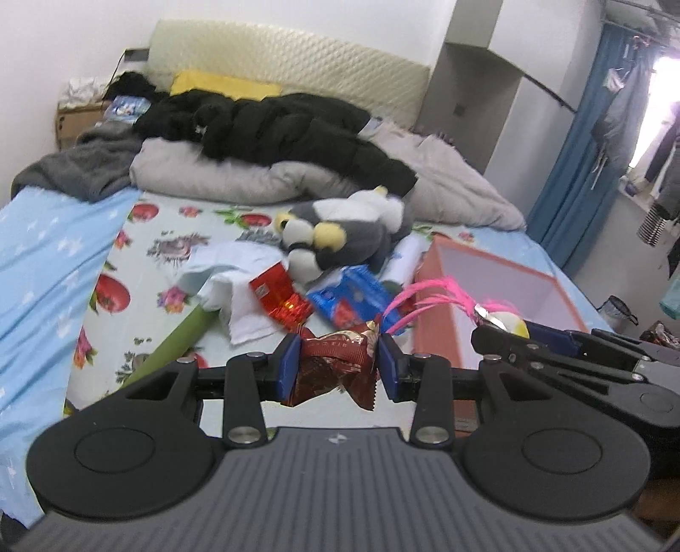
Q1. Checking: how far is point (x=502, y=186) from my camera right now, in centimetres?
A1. 206.0

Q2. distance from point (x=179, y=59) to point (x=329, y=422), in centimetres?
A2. 197.9

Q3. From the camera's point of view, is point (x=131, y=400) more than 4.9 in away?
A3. Nope.

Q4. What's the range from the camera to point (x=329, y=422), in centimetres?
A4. 34.8

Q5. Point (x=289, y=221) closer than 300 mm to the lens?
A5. Nope.

